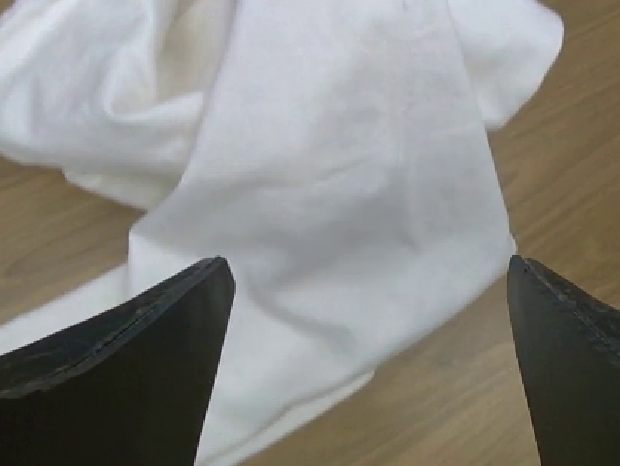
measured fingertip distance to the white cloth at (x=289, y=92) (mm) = 90
